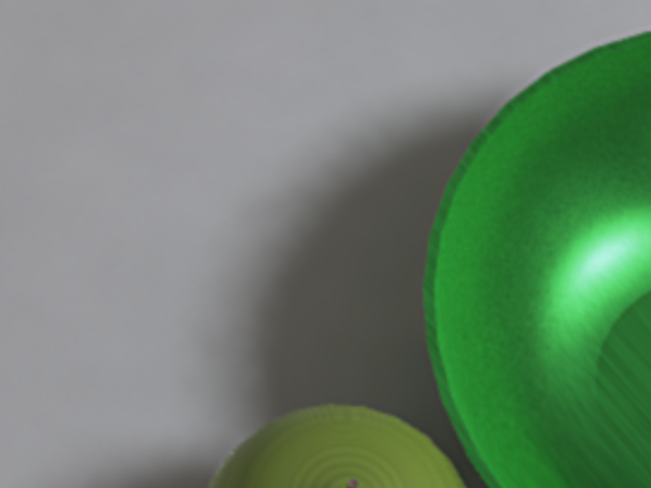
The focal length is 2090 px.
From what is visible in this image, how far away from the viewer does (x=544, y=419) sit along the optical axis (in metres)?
0.61

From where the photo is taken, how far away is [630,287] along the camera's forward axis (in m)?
0.64

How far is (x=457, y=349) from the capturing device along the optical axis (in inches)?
23.14

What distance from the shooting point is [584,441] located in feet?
2.00

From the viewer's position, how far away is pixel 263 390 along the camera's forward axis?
0.61 meters

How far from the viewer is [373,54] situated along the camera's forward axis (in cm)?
67.5
